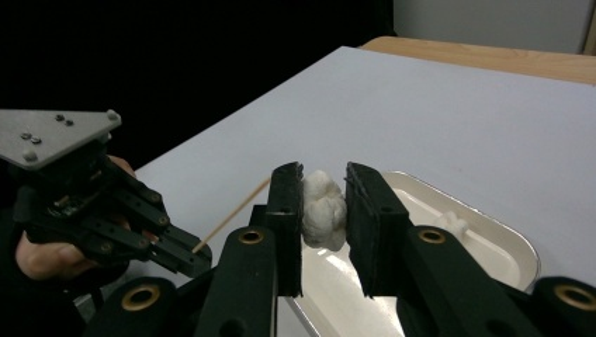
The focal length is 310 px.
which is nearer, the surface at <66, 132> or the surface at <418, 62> the surface at <66, 132>
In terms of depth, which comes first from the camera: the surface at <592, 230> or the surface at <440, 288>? the surface at <440, 288>
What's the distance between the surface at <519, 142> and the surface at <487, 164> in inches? 1.7 inches
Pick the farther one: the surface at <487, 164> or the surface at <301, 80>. the surface at <301, 80>
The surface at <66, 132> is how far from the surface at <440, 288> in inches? 8.7 inches
